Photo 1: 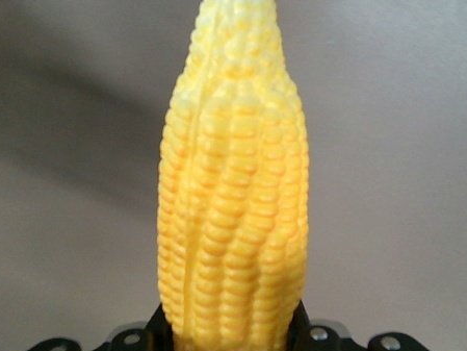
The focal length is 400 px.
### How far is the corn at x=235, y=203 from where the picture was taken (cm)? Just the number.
9.9

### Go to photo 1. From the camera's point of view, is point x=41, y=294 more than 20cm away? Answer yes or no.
Yes.

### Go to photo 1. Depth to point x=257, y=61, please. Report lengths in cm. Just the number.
9.5

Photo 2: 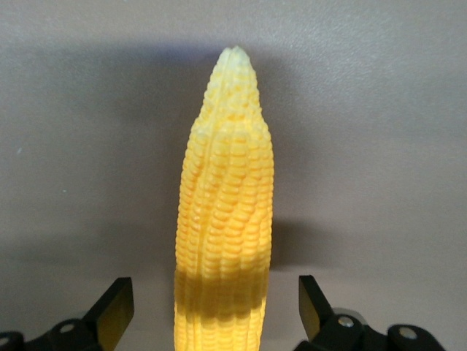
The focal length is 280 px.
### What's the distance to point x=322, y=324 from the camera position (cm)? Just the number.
11.1

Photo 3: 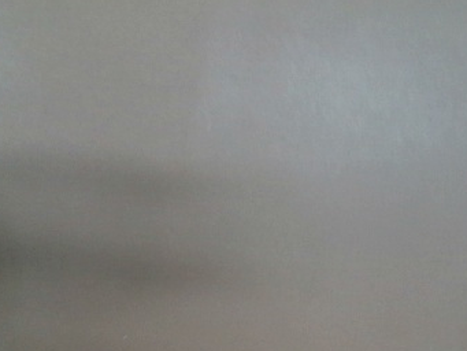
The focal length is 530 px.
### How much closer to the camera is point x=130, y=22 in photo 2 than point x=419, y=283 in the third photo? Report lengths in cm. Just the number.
41.0

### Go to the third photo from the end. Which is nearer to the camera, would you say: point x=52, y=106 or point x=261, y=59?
point x=261, y=59

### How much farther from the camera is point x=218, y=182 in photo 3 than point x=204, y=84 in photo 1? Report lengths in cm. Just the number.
44.1

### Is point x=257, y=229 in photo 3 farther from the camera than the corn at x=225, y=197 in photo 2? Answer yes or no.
Yes.

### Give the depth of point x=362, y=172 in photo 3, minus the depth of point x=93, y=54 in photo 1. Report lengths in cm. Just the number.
15.6

